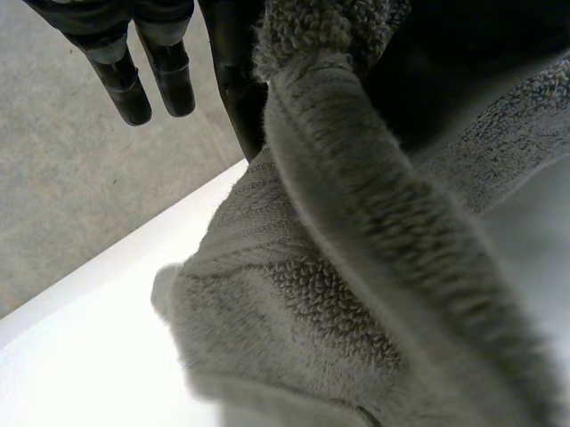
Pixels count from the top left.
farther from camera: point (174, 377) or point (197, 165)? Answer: Point (197, 165) is farther.
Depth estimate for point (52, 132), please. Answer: The camera is 0.597 m from point (52, 132).
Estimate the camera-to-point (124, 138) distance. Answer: That's 0.652 m.
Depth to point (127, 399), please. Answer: The camera is 0.313 m from point (127, 399).
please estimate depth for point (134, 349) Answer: Somewhere near 0.370 m.
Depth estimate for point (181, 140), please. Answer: 0.702 m, roughly.
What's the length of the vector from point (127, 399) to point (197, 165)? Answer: Close to 0.499 m.
